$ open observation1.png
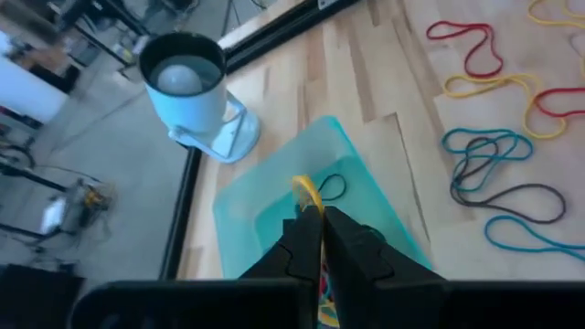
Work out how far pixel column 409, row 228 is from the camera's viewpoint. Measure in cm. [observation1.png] 29.4 cm
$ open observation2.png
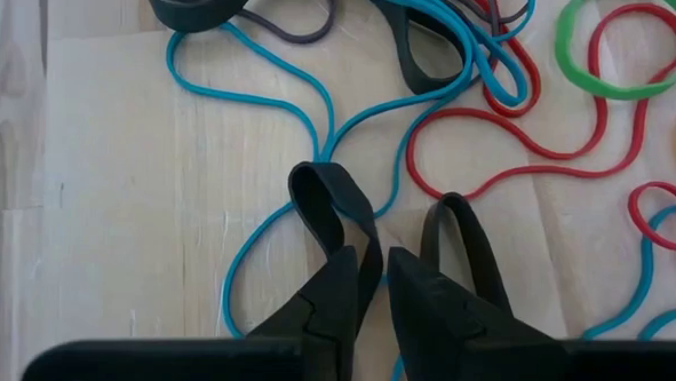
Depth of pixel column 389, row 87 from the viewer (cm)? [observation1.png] 39.4 cm
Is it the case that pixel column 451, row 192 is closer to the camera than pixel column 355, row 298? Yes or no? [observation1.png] no
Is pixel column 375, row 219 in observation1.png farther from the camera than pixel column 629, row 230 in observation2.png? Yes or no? yes
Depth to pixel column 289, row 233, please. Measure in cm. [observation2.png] 12.8 cm
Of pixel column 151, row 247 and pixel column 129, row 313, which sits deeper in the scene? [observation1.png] pixel column 151, row 247
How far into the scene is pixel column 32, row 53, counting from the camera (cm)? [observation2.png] 13.7 cm
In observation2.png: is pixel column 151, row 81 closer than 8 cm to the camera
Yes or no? no
